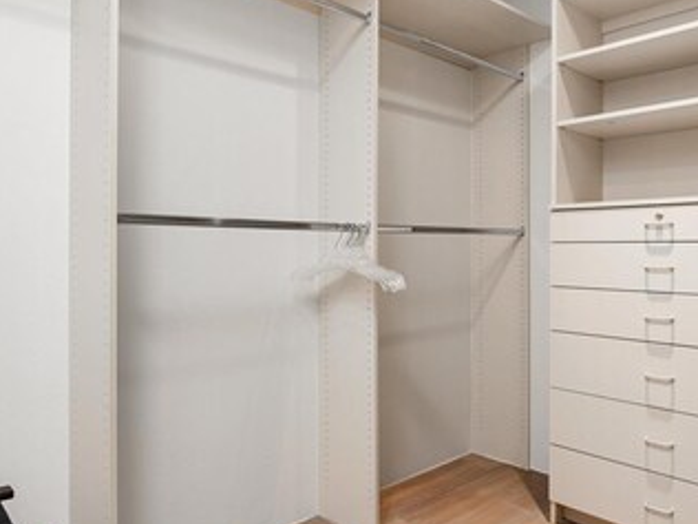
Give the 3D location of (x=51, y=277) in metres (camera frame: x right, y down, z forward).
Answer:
(-0.83, 0.04, 1.56)

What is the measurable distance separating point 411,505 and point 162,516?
1.07 m

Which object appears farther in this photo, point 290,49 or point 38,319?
point 290,49

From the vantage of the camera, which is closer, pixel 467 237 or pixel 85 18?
pixel 85 18

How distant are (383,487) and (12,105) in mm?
2085

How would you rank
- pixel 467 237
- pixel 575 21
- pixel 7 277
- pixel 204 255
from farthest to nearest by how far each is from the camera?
pixel 467 237 → pixel 575 21 → pixel 204 255 → pixel 7 277

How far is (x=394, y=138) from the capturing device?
2.65 m

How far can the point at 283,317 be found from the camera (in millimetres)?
2186

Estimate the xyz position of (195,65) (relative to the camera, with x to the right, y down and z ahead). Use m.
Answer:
(-0.52, -0.66, 1.91)

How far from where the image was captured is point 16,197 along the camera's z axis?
149 centimetres

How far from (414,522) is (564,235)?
3.98 feet

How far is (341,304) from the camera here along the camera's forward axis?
2219mm

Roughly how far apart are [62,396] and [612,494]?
1.85m

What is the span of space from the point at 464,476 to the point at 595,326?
3.38 feet

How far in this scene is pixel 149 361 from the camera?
1.79m

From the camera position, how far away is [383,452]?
8.60 feet

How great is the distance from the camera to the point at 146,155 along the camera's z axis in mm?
1782

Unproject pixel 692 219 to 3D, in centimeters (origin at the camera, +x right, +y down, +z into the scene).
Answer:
(104, -13, 198)

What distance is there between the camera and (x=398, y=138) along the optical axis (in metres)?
2.67

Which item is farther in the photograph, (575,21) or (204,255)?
(575,21)

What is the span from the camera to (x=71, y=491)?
5.25 feet

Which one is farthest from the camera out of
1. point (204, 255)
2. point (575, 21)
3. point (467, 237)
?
point (467, 237)

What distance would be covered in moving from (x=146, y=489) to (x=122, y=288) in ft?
2.09
